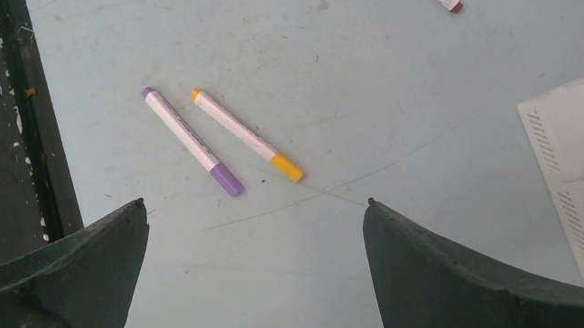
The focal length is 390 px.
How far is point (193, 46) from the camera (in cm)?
36.1
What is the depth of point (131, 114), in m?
0.345
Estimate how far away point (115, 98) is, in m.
0.346
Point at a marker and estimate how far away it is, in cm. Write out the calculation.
Pixel: (217, 169)
Endpoints: (144, 89), (238, 193)
Size in pixels = √((238 − 144)² + (193 − 89)²) = 140 px
Real size ≈ 12.3 cm
Depth = focal length × real size / size in pixels = 390 × 12.3 / 140 = 34.3 cm
